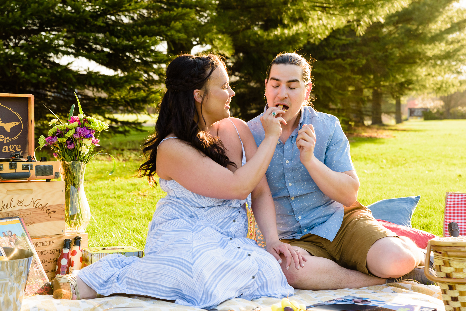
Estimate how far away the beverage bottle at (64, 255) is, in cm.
255.3
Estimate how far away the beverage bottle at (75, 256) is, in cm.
262.1
